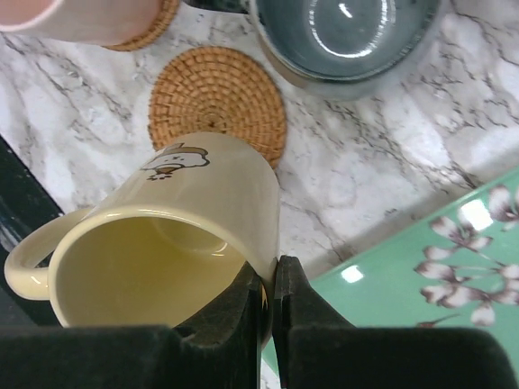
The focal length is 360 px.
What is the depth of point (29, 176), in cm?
31.4
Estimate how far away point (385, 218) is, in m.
0.267
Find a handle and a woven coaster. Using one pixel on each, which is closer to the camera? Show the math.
Handle: at (26, 279), depth ≈ 14.5 cm
Woven coaster: at (212, 89), depth ≈ 25.3 cm
Depths: 14.5 < 25.3
Answer: handle
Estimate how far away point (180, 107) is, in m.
0.262
